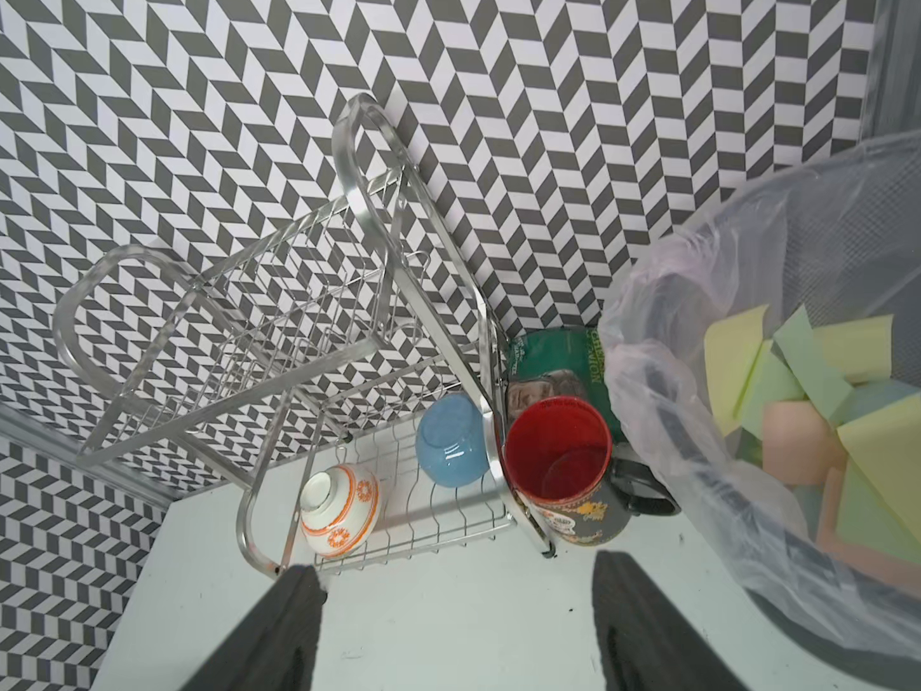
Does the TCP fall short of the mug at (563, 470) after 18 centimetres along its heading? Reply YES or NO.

YES

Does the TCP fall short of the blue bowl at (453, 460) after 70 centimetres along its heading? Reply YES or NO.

NO

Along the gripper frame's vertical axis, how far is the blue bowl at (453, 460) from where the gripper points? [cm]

down: 23.8 centimetres

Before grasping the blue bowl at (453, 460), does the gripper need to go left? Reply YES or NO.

NO

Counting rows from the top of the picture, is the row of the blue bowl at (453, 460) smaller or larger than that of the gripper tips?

smaller

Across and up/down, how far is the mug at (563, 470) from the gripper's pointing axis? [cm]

right: 16.0 centimetres, down: 24.6 centimetres

